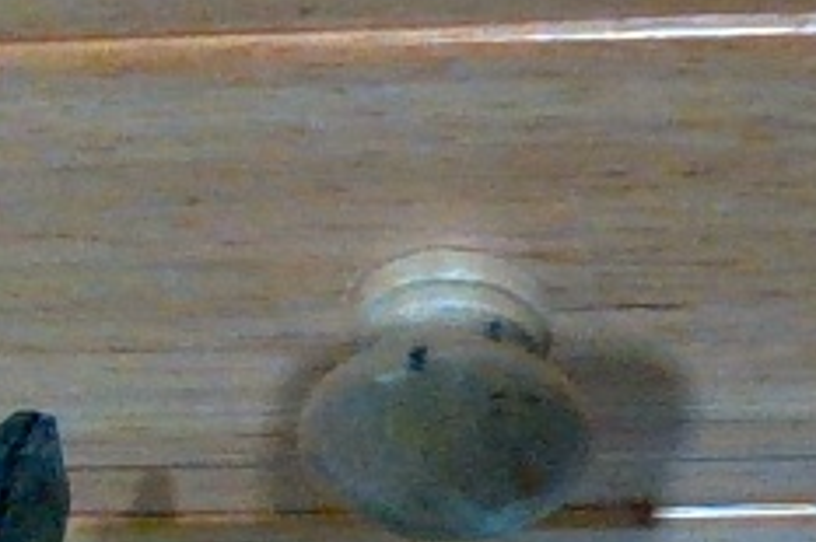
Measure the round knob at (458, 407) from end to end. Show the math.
True span ≈ 2.3 cm
Edge pixels: (400, 528), (524, 274)
Span in the image = sqrt((524 - 400)^2 + (528 - 274)^2) = 283 px
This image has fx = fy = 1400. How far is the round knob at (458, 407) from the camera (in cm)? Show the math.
Depth = focal length * true span / span in the image = 1400 * 2.3 / 283 = 11.4 cm
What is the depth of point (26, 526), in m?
0.093
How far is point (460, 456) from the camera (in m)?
0.112
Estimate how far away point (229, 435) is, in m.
0.136
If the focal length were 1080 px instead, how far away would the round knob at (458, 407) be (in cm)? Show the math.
Depth = focal length * true span / span in the image = 1080 * 2.3 / 283 = 8.8 cm
